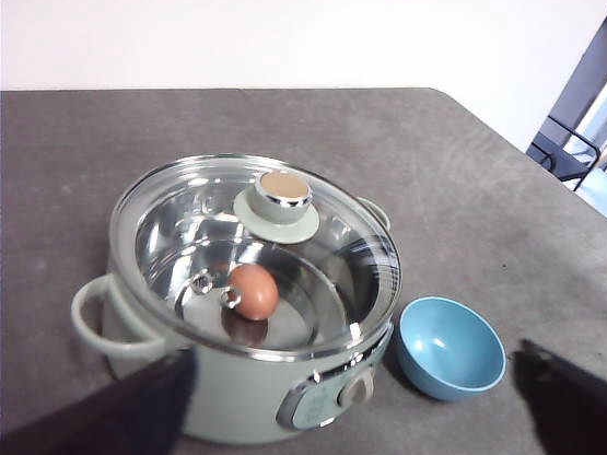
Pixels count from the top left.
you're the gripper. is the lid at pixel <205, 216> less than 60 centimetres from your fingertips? Yes.
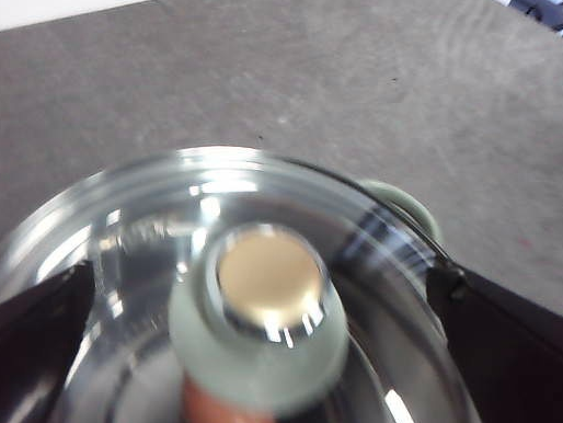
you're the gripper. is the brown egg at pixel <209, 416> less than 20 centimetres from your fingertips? Yes.
